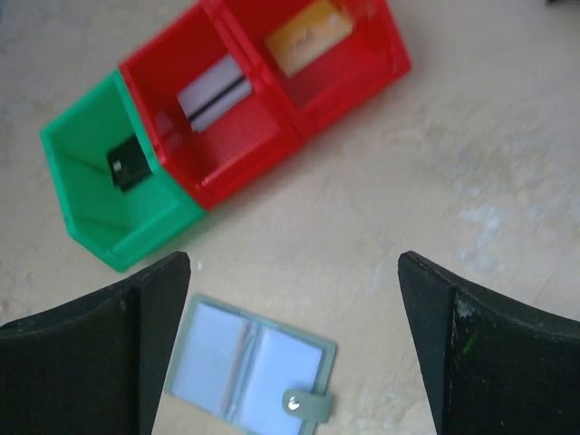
**If the gripper were to line up with the green bin near (x=121, y=226), would it shift left or right?**
left

**If the gripper were to line up with the card holder near (x=252, y=371), would it shift left or right?**
left

**Distance from the jaw tips to the green bin near (x=121, y=226) along the approach axis? Give it in centimetres. Digits only.**
17.2

